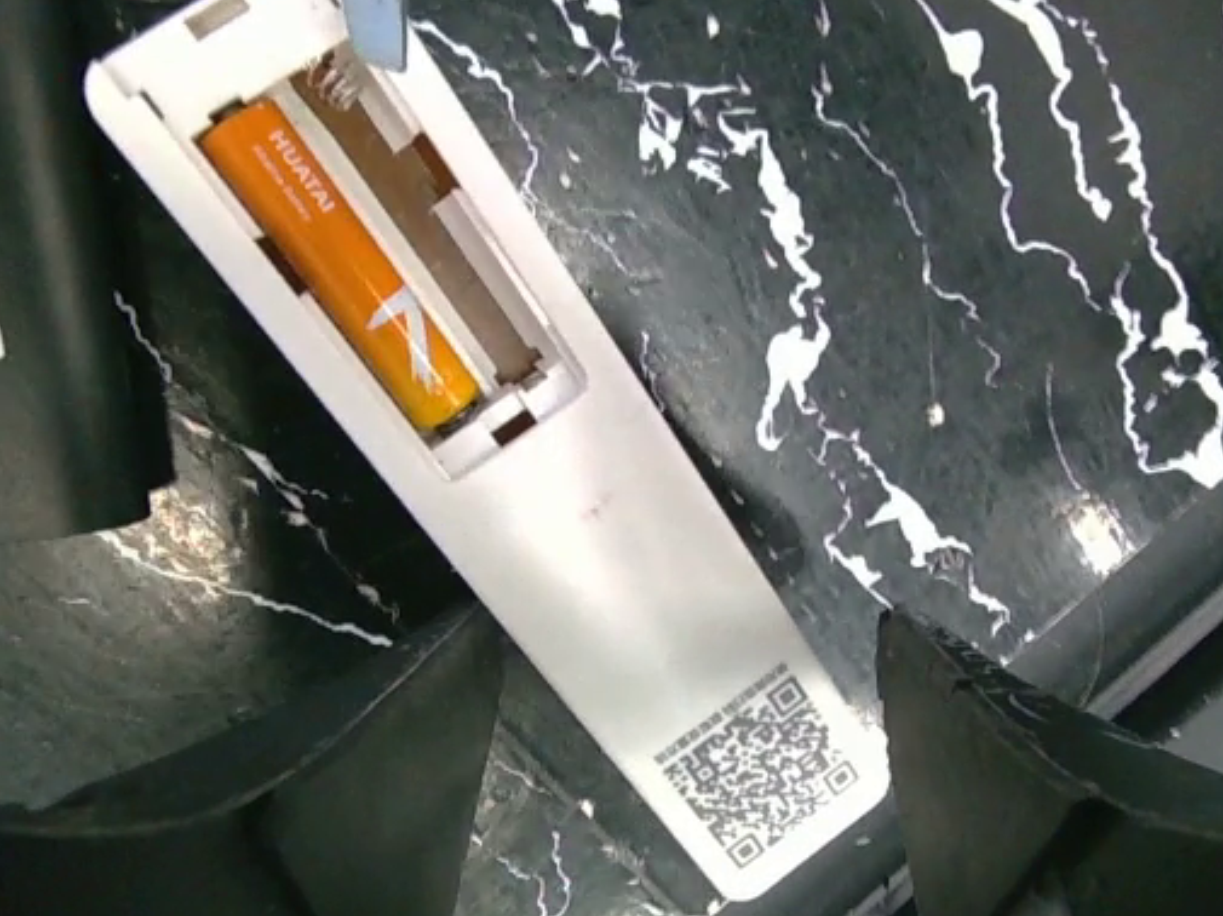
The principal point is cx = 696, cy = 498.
Assuming the axes x right, y down, z forward, what is the location of the black remote in m relative to the camera? -0.079, -0.029, 0.108
Determine the 3D coordinates of the white remote control in the camera frame, defined as x right, y down, z forward, and express them in m. -0.011, 0.017, 0.139
